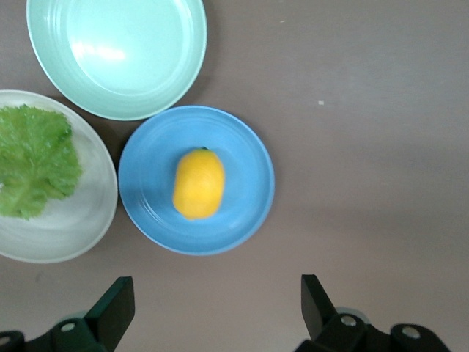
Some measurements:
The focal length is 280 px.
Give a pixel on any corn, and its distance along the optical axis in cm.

I can't spot any corn.

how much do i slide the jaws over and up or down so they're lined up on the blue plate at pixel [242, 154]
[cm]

2.0 cm to the right / 6.5 cm up

